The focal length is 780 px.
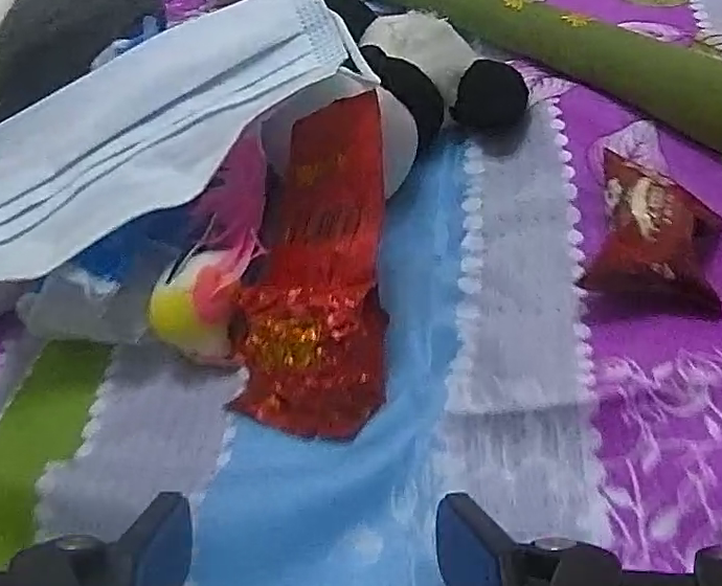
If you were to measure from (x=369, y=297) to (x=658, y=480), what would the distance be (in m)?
0.096

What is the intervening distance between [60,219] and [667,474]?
22.2 cm

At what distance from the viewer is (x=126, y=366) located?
0.281 m

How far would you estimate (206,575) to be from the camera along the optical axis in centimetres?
20.5

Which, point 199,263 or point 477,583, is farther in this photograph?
point 199,263

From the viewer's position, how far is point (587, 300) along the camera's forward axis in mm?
248

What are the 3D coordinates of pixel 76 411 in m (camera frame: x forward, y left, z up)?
(0.270, 0.104, -0.043)

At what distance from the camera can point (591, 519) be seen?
184 mm

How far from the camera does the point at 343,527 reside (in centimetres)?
20.4

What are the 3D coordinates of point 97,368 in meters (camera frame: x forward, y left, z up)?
(0.285, 0.100, -0.029)

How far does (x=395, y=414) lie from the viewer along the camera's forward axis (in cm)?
22.4

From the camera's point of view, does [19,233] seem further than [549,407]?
Yes

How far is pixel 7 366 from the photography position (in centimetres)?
31.5

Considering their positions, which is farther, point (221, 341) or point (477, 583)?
point (221, 341)

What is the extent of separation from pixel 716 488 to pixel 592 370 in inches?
2.30

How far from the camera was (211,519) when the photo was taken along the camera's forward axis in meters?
0.215

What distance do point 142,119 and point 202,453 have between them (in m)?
0.128
